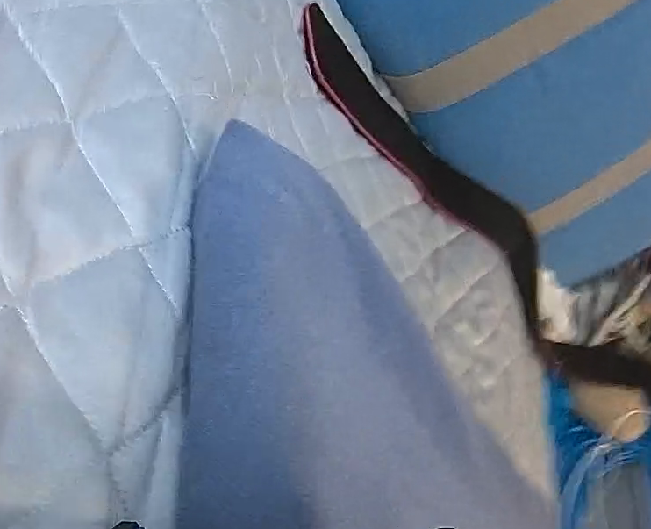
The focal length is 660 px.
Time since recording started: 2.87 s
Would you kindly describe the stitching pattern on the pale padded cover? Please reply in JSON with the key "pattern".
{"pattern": "diamond quilting"}
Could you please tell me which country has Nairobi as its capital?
Kenya
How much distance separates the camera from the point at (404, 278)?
43.6 cm
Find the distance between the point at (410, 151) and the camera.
48.8 cm
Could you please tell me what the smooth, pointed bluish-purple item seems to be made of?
Some kind of fabric
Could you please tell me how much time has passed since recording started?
2.87 seconds have passed since recording started.
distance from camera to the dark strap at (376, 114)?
44.4 cm
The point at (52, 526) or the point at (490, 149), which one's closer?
the point at (52, 526)
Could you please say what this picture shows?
It shows a bluish-purple piece of cloth lying on a pale quilted cover, with a long dark strip and a blue surface with beige stripes beside it.
